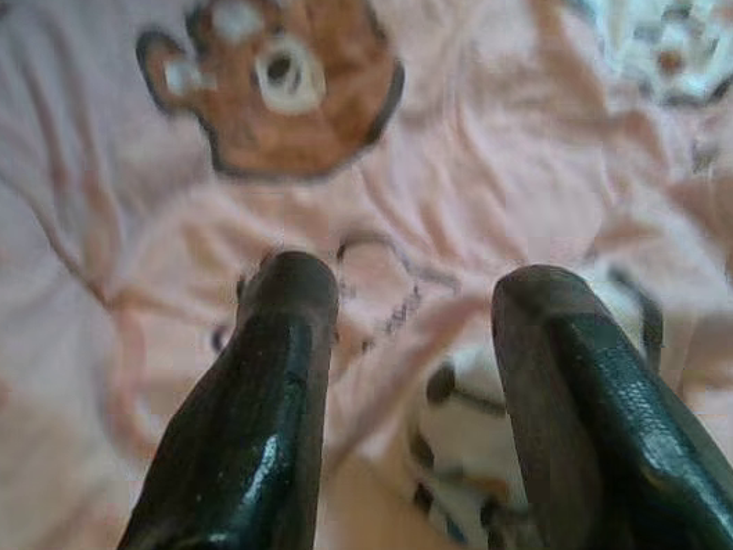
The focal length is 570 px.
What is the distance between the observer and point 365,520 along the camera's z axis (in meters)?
0.260

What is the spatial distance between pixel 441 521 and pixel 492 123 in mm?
272

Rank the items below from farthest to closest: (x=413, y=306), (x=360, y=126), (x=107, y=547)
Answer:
1. (x=360, y=126)
2. (x=413, y=306)
3. (x=107, y=547)

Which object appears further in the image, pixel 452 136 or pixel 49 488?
pixel 452 136

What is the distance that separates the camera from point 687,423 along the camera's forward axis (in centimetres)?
6.1

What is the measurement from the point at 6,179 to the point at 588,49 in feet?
1.349

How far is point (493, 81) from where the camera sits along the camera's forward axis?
414mm

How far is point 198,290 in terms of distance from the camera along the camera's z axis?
29.9 centimetres

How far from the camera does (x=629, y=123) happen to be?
41.0cm

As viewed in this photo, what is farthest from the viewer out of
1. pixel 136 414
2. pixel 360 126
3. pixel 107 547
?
pixel 360 126

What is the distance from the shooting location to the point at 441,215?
35.5 cm

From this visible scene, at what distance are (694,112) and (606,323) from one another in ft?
1.443

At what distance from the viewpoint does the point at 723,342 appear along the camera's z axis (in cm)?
25.0

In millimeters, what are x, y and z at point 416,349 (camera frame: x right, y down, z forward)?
(24, 36, 272)

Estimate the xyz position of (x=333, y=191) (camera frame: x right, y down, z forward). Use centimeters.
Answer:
(-2.2, -5.2, 35.0)

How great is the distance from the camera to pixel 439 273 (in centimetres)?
33.4

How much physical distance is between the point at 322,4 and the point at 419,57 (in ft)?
0.283

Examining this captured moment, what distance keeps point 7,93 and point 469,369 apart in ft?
0.854

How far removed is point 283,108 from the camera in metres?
0.377

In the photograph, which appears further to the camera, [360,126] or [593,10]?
[593,10]

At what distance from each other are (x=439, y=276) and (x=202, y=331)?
5.45 inches

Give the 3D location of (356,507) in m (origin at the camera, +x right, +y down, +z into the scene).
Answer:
(-0.005, 0.108, 0.261)

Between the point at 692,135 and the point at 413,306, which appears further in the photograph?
the point at 692,135
